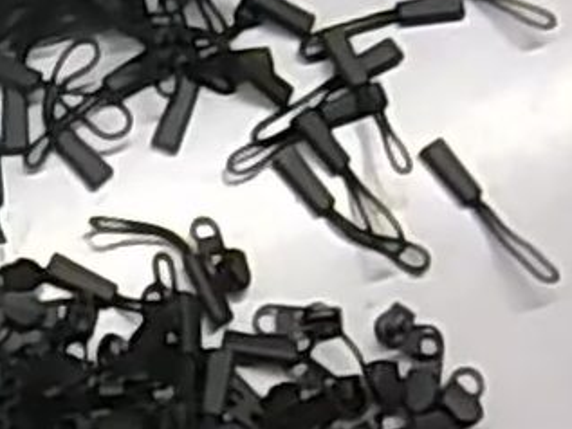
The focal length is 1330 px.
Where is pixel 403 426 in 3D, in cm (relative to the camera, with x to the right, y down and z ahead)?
(3.5, 6.5, 42.0)

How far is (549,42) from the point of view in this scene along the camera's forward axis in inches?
18.77

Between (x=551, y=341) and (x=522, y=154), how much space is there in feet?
0.210

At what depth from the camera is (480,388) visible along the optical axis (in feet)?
1.421

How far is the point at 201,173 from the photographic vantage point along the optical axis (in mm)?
442

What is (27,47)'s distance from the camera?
0.437 meters

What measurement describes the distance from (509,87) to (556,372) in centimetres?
9.8

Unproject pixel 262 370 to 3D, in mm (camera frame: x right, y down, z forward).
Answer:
(-8, 49, 419)

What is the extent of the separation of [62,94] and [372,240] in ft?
0.368

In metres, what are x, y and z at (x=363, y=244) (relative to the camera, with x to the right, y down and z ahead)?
(0.024, 0.009, 0.436)

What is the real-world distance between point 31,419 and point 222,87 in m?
0.130

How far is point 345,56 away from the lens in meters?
0.456

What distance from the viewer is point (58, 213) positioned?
1.402ft

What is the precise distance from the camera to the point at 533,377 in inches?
17.23

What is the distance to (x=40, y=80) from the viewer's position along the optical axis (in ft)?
1.430

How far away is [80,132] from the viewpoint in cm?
43.5
